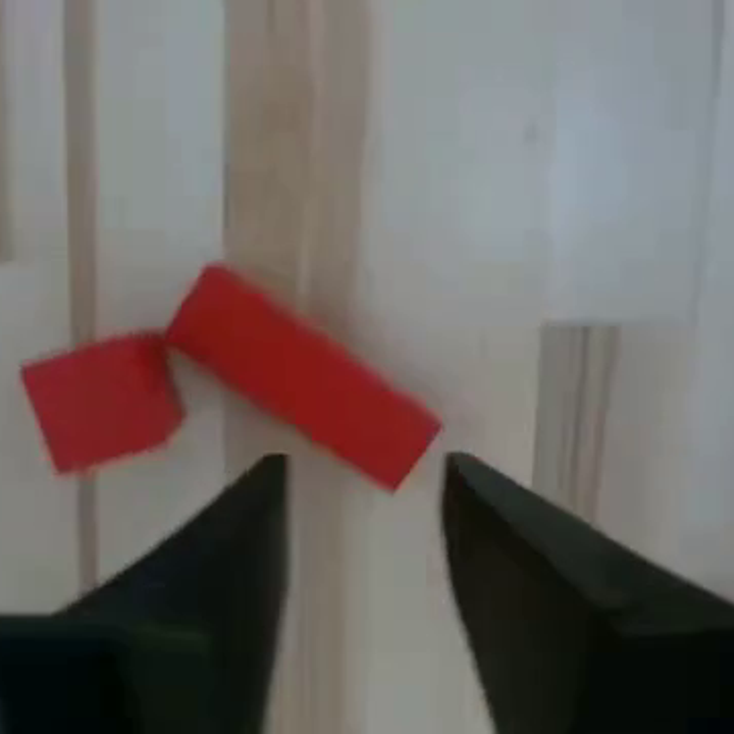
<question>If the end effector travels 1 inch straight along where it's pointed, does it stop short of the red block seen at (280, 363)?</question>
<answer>yes</answer>
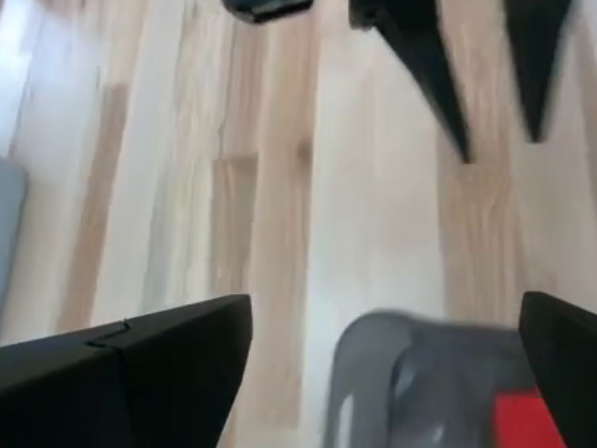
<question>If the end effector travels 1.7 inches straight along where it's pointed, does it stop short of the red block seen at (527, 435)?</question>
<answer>yes</answer>
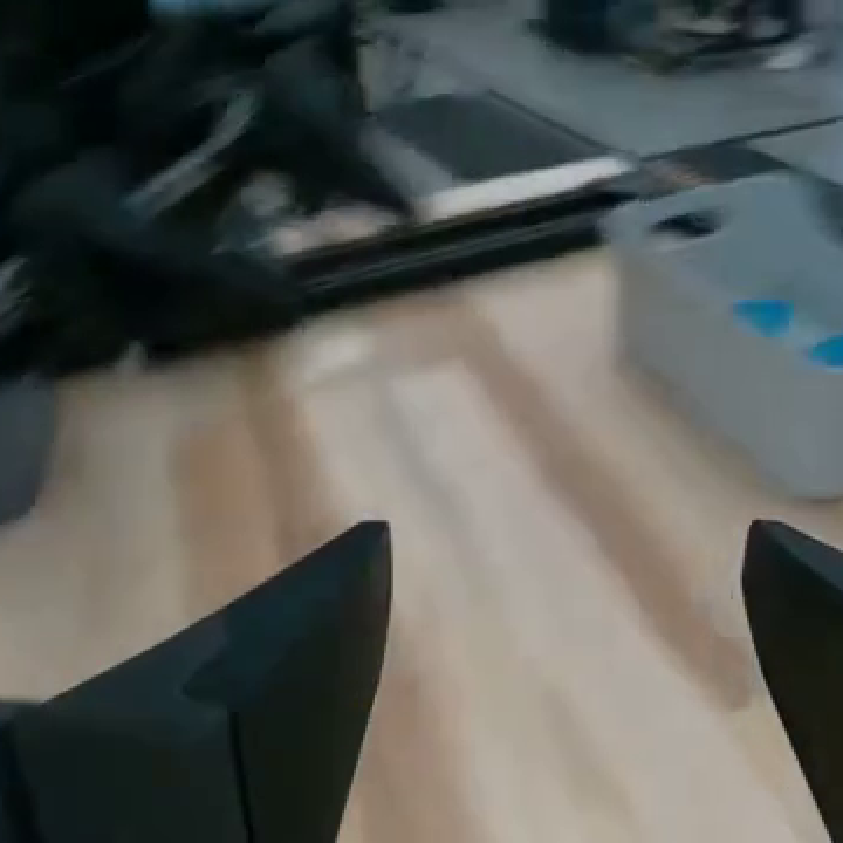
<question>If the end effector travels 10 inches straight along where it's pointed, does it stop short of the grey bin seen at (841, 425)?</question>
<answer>no</answer>
